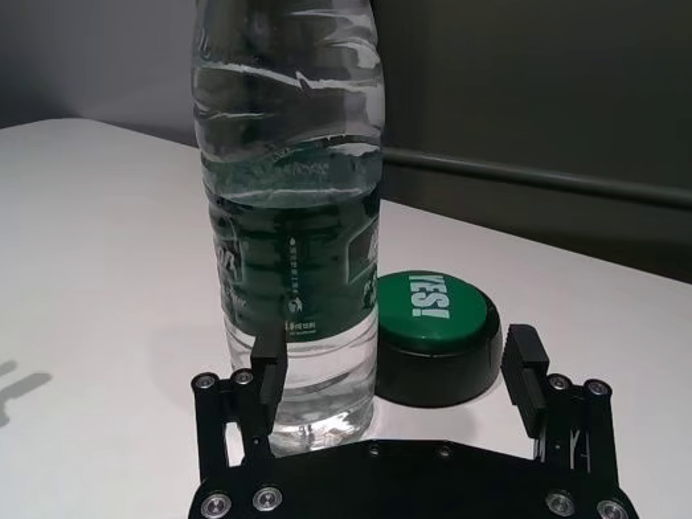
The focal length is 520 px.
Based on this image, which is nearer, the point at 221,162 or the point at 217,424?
the point at 217,424

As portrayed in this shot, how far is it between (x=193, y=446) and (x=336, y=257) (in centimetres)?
12.2

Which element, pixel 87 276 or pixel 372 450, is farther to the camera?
pixel 87 276

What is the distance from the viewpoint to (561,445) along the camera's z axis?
0.128 metres

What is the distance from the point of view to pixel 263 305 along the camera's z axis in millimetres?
196

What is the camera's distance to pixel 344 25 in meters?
0.161

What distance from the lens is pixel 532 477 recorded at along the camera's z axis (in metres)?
0.104

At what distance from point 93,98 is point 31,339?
51.2cm

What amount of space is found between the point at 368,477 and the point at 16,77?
2.933 ft

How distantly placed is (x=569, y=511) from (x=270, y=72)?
0.137 metres

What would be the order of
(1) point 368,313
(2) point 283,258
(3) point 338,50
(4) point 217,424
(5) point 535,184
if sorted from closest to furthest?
(4) point 217,424 < (3) point 338,50 < (2) point 283,258 < (1) point 368,313 < (5) point 535,184

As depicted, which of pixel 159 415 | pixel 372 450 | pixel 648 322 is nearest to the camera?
pixel 372 450

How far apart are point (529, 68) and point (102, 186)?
0.591 metres

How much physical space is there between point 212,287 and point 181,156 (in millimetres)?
292

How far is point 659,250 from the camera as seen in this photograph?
756 mm

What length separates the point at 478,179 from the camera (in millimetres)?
769

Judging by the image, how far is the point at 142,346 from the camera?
307 mm

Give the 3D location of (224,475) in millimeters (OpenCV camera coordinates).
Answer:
(-25, 44, 106)

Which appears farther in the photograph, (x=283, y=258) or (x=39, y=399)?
(x=39, y=399)

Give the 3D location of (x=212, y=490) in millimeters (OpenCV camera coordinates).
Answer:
(-27, 46, 103)

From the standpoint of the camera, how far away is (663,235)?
0.743m

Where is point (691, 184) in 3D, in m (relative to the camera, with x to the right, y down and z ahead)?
(0.486, -0.105, 0.716)

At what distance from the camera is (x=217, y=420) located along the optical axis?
0.442 ft
